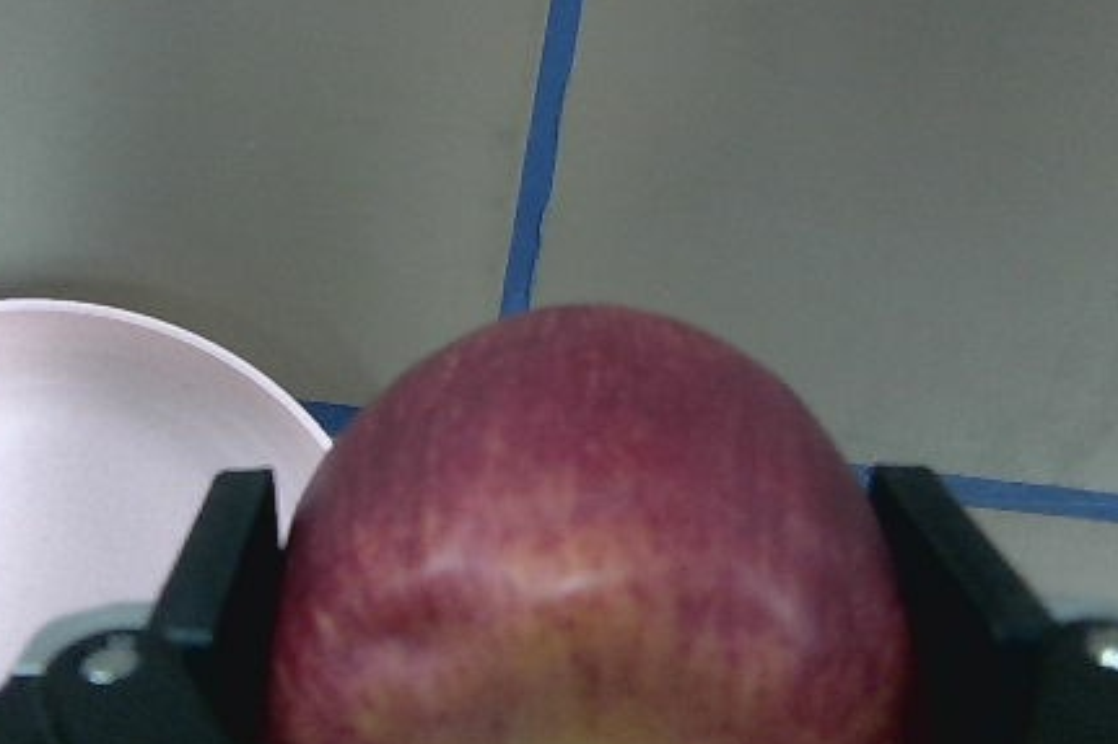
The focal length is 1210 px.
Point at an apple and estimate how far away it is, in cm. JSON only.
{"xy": [592, 620], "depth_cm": 11.4}
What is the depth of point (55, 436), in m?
0.35
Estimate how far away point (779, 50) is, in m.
0.38
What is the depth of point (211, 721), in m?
0.10
